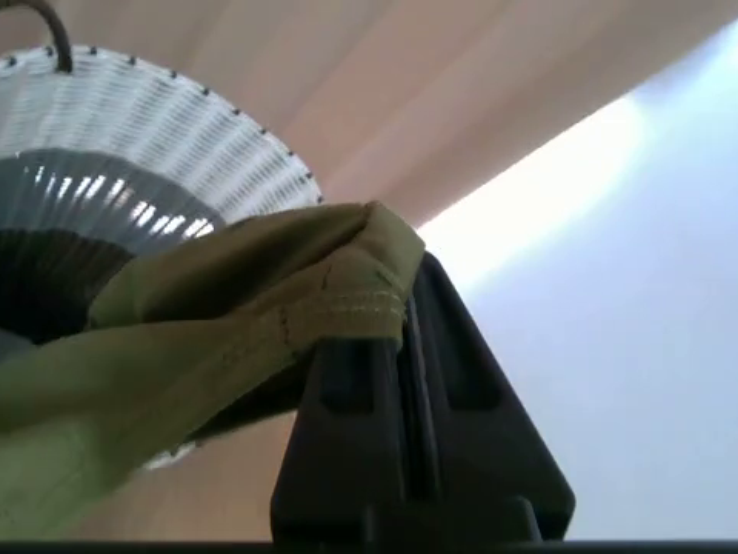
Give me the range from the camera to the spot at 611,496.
Approx. 55.4 cm
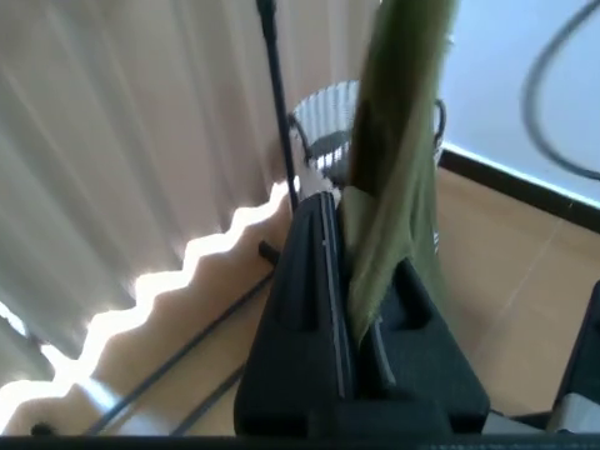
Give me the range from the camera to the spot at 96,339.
Approx. 109.6 cm
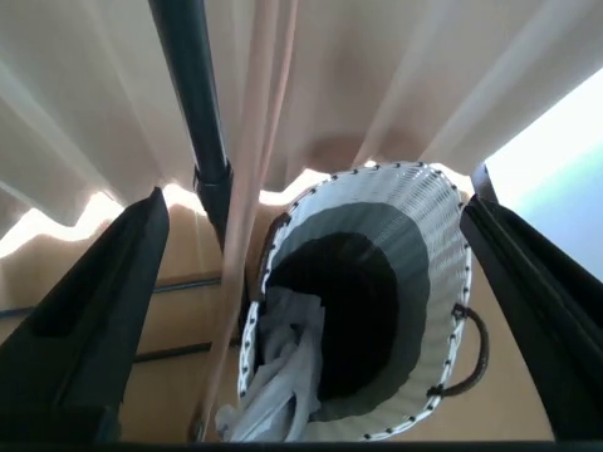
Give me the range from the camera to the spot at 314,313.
Approx. 97.3 cm
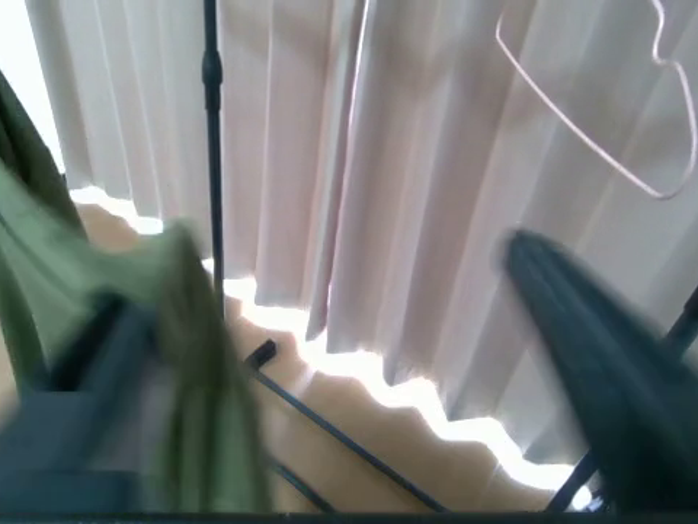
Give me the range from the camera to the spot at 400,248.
Approx. 100.4 cm
